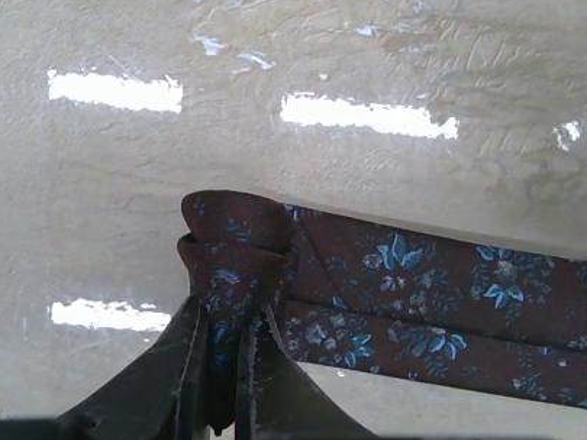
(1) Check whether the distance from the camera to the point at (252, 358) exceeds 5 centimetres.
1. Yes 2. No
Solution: 1
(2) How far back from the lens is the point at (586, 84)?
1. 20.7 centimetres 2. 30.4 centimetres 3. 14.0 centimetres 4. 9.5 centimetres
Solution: 1
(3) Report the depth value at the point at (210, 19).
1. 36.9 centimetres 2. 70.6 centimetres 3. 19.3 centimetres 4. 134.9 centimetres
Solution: 3
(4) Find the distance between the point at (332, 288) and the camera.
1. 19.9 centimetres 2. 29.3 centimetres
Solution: 1
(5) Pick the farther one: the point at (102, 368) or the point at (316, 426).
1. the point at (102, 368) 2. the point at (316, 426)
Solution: 1
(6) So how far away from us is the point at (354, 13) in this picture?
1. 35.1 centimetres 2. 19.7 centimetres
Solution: 2
